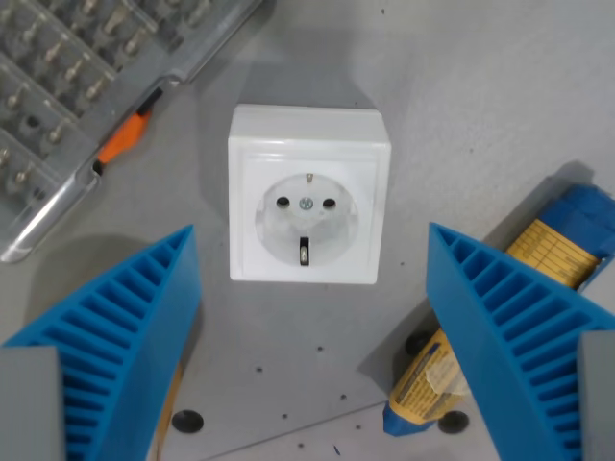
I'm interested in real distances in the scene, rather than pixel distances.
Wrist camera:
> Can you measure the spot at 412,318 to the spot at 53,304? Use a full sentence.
From the spot at 412,318 to the spot at 53,304 it is 0.18 meters.
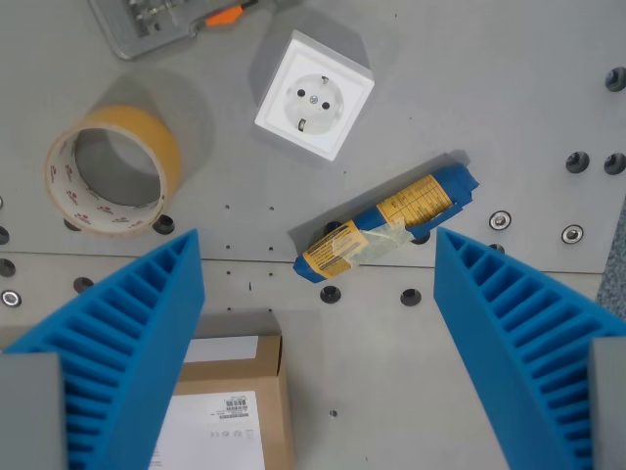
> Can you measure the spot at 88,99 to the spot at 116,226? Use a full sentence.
From the spot at 88,99 to the spot at 116,226 it is 0.10 meters.
